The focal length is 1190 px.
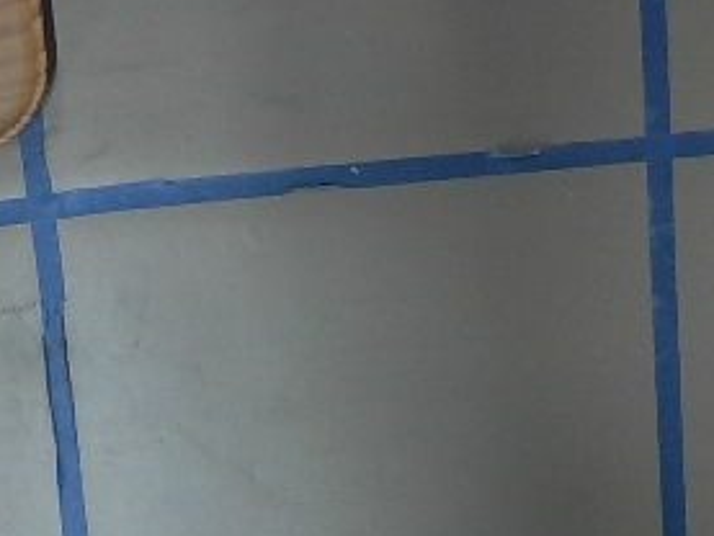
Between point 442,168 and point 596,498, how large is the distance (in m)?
0.148

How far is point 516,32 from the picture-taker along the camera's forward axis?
1.543 ft

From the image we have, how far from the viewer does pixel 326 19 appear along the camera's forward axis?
46.1 cm

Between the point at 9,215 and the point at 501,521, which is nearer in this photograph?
the point at 9,215

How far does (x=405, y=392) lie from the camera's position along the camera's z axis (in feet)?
1.576

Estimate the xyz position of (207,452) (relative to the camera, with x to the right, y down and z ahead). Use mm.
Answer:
(-60, 74, 474)

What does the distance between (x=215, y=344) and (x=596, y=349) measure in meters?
0.151

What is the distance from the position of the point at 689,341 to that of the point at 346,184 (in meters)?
0.150

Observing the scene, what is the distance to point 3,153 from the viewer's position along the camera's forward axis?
0.452 metres

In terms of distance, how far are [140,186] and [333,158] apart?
7.6cm

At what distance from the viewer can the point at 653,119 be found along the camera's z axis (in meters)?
0.480

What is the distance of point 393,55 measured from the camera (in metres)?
0.466

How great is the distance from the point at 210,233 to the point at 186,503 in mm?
110

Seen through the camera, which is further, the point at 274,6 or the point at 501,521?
the point at 501,521

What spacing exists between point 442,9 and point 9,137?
17.2 cm

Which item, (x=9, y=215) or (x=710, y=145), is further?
(x=710, y=145)

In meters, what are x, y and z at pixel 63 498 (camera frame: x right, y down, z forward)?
(-0.118, 0.093, 0.469)

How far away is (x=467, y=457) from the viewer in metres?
0.486

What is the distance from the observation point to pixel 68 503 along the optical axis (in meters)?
0.469

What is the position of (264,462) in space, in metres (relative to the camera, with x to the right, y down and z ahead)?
(-0.037, 0.078, 0.477)

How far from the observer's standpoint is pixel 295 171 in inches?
18.34
